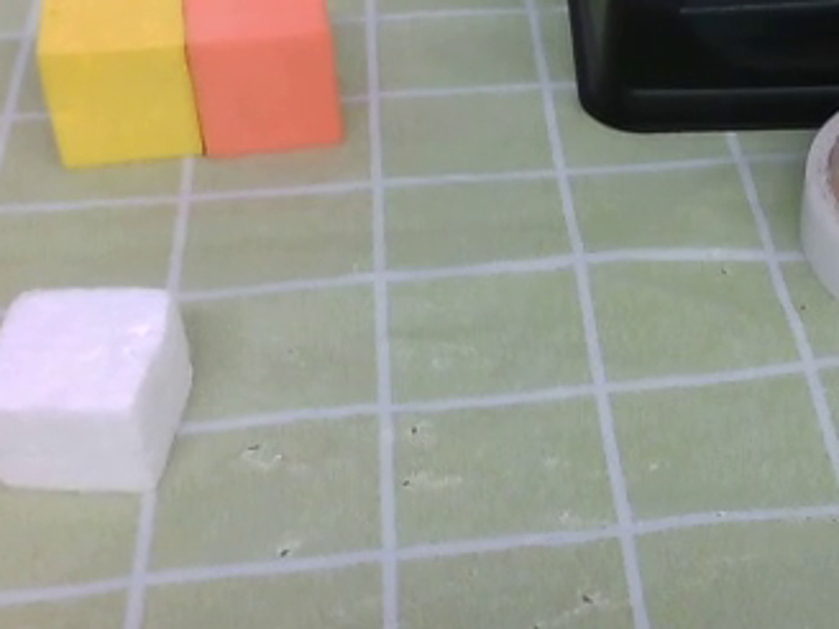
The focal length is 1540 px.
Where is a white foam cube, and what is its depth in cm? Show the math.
Position in the image: (83, 387)
Edge pixels: (80, 290), (80, 489)
Apparent span = 489 - 290 = 199 px
Real span ≈ 4.4 cm
Depth = focal length * real span / apparent span = 1540 * 4.4 / 199 = 34.1 cm
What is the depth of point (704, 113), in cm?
43.9
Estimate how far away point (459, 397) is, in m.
0.359
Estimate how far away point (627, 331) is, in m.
0.378
